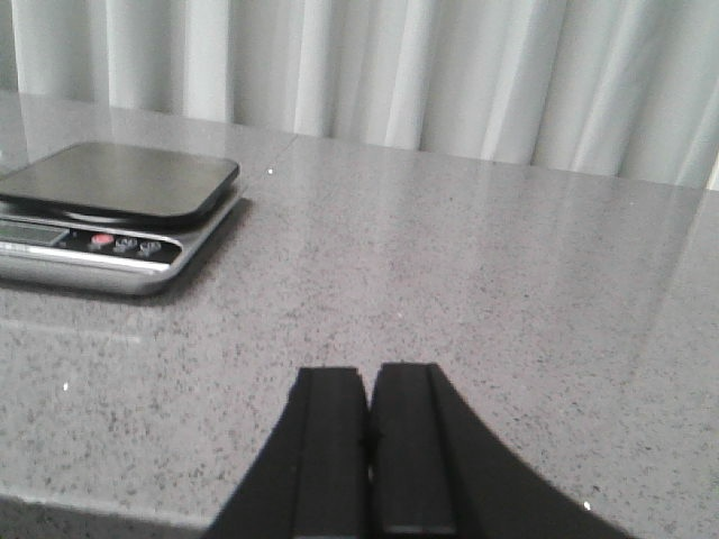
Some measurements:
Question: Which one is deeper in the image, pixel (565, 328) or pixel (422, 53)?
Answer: pixel (422, 53)

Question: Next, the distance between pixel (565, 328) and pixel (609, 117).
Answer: around 49.6 cm

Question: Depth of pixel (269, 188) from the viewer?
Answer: around 54.9 cm

